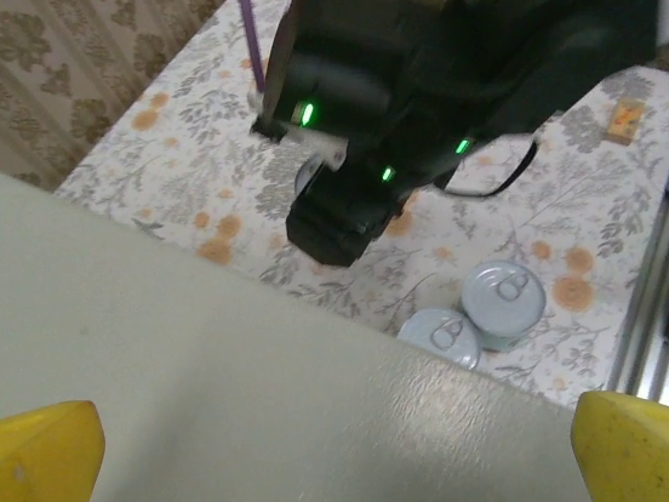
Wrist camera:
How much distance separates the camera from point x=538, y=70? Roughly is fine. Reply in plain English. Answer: In camera coordinates, point x=538, y=70 has a depth of 0.19 m.
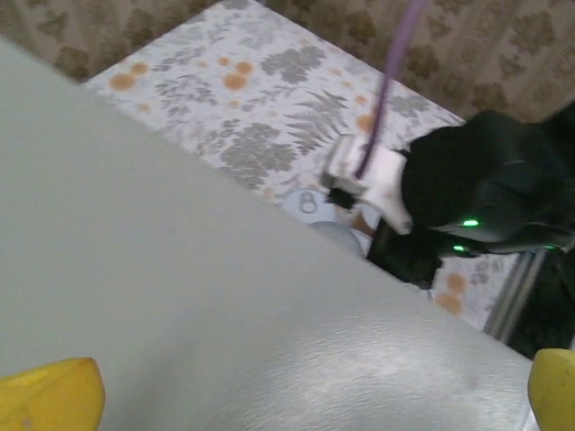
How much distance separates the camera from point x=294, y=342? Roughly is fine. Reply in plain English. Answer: In camera coordinates, point x=294, y=342 has a depth of 0.16 m.
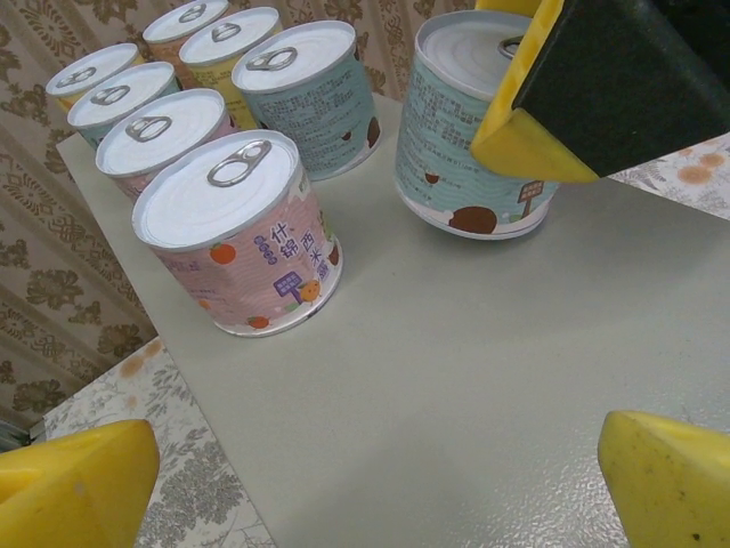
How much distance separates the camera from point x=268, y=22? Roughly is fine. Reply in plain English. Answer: In camera coordinates, point x=268, y=22 has a depth of 0.30 m.
